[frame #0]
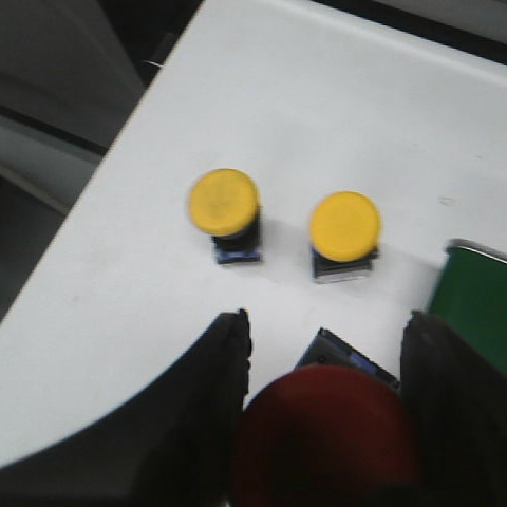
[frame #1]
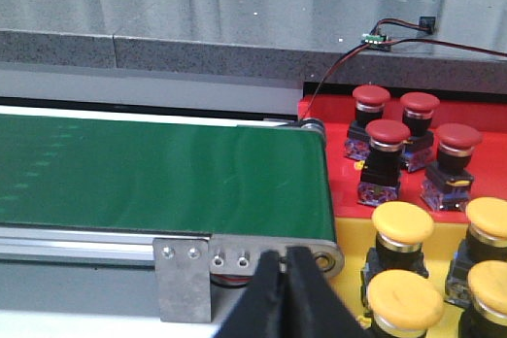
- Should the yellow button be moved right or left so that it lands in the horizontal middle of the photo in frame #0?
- Left
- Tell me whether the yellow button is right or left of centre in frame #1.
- Right
